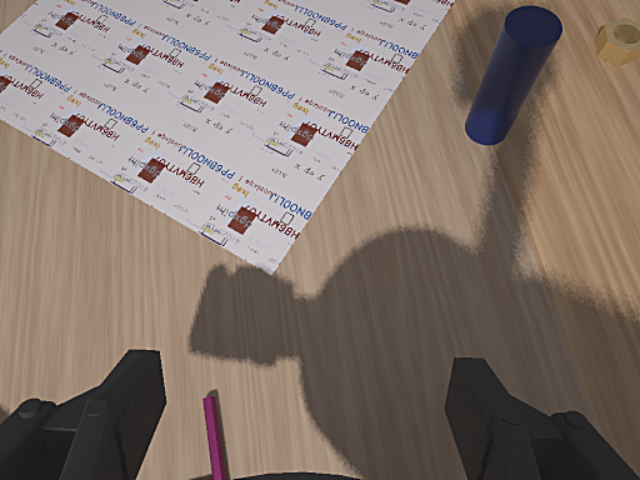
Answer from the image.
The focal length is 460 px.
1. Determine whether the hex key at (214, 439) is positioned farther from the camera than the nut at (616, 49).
no
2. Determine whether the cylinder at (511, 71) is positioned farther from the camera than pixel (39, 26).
no
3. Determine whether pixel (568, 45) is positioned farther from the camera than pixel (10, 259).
yes
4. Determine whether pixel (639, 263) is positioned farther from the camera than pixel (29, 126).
no
